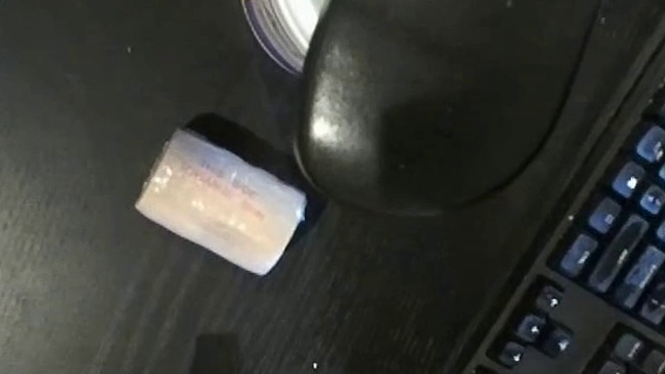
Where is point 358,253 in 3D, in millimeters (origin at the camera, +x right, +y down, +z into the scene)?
(15, 39, 498)

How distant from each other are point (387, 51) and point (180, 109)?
0.267 metres

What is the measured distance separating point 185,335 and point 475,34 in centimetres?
31.5

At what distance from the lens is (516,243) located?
50.7 cm

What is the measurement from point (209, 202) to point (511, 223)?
7.12 inches

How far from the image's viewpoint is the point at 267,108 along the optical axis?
1.578ft

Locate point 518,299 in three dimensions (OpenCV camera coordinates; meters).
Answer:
(0.106, 0.064, 0.486)

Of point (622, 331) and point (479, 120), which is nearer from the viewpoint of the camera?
point (479, 120)

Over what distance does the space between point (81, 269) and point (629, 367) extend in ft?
1.037

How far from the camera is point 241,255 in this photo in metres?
0.449

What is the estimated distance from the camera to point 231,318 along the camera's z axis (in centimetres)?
49.3

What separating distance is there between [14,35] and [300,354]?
0.235m

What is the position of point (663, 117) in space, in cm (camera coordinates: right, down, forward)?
(17.8, -3.6, 47.5)

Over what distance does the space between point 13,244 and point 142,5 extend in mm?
148

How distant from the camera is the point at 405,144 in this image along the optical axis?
0.231m

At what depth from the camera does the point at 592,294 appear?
0.485 meters

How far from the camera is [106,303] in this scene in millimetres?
481

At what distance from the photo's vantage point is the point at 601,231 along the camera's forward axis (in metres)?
0.478

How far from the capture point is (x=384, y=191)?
235mm
